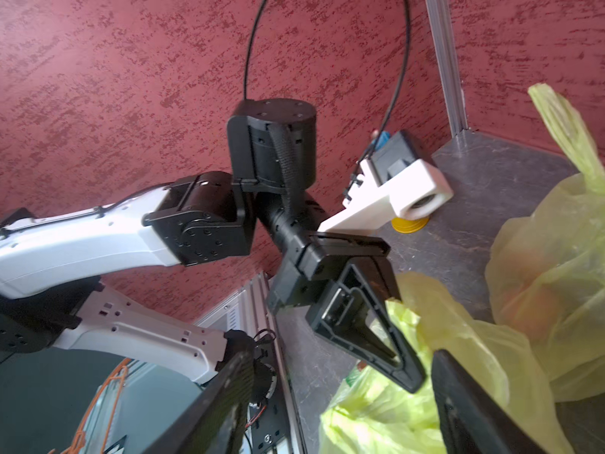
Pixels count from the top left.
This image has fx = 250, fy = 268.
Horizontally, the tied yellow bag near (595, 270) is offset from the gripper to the right.
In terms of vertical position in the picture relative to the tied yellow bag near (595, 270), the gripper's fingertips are further down.
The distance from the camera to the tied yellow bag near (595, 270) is 25.0 cm.
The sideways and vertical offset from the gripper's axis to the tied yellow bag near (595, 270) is 25.2 cm right and 6.3 cm down.
